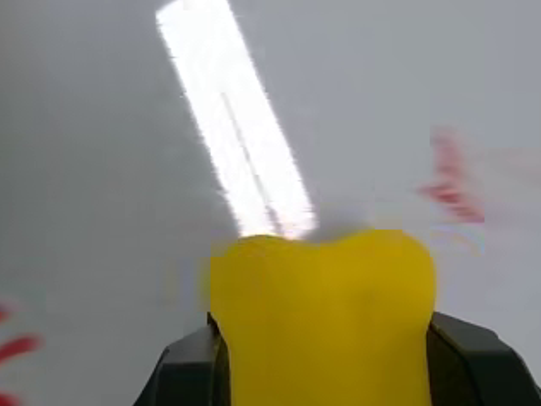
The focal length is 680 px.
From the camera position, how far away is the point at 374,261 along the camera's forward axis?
0.095m

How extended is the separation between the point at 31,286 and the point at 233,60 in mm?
57

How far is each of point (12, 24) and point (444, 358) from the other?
10.0 cm

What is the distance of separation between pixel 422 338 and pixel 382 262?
1.2cm

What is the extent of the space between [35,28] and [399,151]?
7.3 centimetres

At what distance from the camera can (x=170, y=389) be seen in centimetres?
7.3

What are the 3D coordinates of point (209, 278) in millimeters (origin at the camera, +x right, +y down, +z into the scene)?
(-9, 11, 95)

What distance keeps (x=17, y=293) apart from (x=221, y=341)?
1.88 inches

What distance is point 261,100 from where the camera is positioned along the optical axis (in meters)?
0.132

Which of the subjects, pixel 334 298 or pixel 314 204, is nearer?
pixel 334 298

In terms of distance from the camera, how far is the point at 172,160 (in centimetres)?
12.6

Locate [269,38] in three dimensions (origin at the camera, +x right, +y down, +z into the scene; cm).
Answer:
(0.0, -3.1, 13.6)

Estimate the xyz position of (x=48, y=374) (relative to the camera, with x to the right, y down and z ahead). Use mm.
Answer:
(-38, 30, 113)

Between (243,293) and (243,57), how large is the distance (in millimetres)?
58

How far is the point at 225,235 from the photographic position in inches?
4.86

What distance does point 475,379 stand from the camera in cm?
7.3

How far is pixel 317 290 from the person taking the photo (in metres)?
0.093

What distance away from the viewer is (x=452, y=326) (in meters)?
0.091

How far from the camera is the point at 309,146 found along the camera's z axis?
0.426ft
